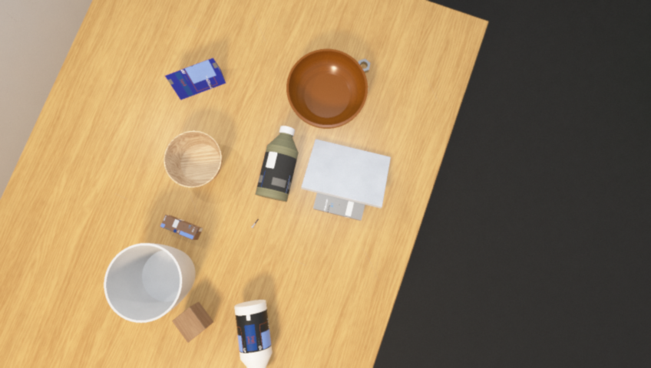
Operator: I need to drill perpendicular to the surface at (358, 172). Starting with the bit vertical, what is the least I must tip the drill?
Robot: 22°
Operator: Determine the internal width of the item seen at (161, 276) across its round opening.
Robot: 12.8 cm
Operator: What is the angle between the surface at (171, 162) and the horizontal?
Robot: 76°
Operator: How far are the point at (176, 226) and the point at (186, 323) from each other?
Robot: 18.5 cm
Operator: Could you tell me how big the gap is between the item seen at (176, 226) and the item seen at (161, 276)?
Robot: 2.7 cm
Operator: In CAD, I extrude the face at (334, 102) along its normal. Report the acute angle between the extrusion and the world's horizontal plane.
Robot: 90°
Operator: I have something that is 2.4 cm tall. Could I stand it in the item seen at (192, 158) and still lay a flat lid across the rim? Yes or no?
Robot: yes
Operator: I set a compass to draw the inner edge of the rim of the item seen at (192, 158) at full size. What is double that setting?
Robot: 10.9 cm
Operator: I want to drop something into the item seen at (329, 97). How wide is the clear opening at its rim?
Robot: 15.5 cm
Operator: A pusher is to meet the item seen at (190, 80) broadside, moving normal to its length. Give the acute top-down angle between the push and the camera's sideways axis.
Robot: 68°
